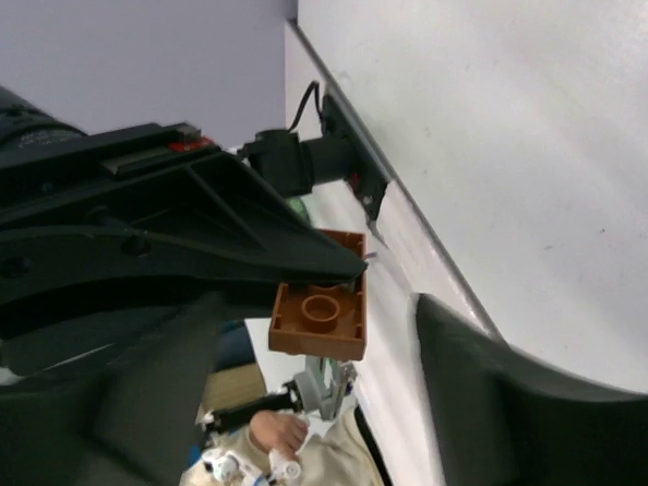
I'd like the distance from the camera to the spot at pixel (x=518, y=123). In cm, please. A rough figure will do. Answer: The range from the camera to the spot at pixel (x=518, y=123) is 29 centimeters.
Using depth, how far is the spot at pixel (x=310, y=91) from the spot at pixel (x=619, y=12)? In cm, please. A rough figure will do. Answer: Straight-line distance, the spot at pixel (x=310, y=91) to the spot at pixel (x=619, y=12): 49 centimeters.
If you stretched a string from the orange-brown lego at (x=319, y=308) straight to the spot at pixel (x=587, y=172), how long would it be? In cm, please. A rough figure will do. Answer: The spot at pixel (x=587, y=172) lies at a distance from the orange-brown lego at (x=319, y=308) of about 19 centimeters.
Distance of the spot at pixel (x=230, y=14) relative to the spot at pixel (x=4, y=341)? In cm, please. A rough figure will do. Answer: Measured point to point, the spot at pixel (x=4, y=341) and the spot at pixel (x=230, y=14) are 67 centimeters apart.
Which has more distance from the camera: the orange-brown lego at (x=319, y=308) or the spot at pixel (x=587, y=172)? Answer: Between the spot at pixel (x=587, y=172) and the orange-brown lego at (x=319, y=308), the object deeper in the scene is the spot at pixel (x=587, y=172).
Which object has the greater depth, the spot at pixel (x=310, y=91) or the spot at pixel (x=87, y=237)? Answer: Of the spot at pixel (x=310, y=91) and the spot at pixel (x=87, y=237), the more distant from the viewpoint is the spot at pixel (x=310, y=91).
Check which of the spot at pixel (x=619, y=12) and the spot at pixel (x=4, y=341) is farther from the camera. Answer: Seen from the camera, of the spot at pixel (x=619, y=12) and the spot at pixel (x=4, y=341) the further one is the spot at pixel (x=619, y=12).
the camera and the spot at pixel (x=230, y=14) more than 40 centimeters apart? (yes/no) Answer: Yes.
